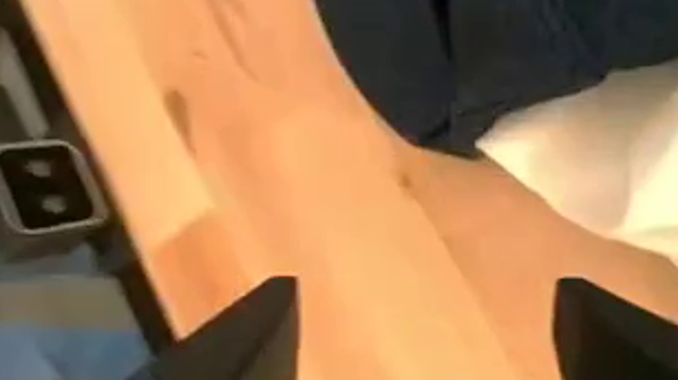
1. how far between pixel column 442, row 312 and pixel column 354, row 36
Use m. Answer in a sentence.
I get 0.108 metres.
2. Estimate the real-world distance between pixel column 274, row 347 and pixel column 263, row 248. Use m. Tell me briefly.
Around 0.227 metres.
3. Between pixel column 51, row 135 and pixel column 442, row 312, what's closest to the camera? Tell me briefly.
Should be pixel column 442, row 312.
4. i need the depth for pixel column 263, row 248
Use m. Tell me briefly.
0.310 metres.
